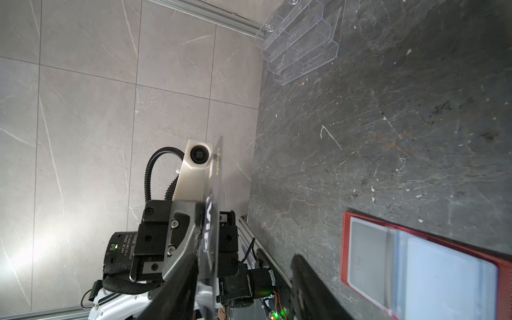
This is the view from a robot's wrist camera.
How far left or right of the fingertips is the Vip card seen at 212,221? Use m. 0.018 m left
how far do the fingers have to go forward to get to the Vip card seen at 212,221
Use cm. 1.8 cm
